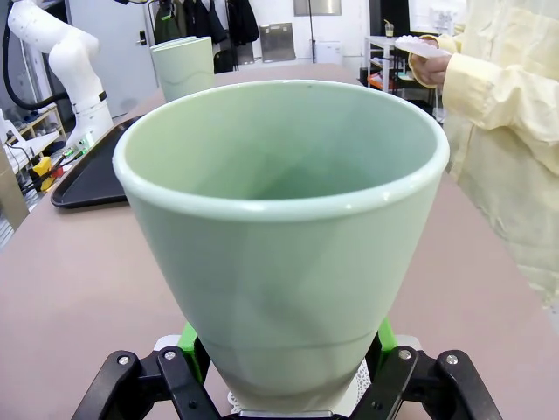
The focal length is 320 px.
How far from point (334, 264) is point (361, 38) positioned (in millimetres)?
4451

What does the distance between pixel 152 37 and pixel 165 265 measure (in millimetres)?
4463

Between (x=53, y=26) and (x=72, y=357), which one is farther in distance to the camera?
(x=53, y=26)

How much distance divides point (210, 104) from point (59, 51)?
840 millimetres

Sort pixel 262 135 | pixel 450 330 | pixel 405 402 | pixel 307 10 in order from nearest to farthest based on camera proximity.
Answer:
1. pixel 262 135
2. pixel 405 402
3. pixel 450 330
4. pixel 307 10

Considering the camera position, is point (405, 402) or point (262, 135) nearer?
point (262, 135)

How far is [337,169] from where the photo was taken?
0.392 feet

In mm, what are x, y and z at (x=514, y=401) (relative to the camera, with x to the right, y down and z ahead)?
(150, 115, 138)

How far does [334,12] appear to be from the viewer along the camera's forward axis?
3399 millimetres

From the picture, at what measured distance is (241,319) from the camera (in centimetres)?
7.2

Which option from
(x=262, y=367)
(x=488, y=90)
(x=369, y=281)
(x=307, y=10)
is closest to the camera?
(x=369, y=281)

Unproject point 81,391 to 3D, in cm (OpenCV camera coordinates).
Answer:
(-14.4, 12.2, 17.3)

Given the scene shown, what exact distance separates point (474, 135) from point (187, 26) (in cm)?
383.6

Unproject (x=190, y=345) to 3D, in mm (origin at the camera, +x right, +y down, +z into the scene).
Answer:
(-34, 46, 110)

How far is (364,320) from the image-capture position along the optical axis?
8.0 cm

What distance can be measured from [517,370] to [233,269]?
0.214 meters

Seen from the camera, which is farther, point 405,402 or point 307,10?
point 307,10

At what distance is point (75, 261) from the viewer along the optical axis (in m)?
0.284

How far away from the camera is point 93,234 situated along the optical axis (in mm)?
318

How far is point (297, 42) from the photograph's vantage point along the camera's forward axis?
364.2 centimetres

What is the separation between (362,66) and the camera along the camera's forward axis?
386.0 cm

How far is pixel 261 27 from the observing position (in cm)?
351.0
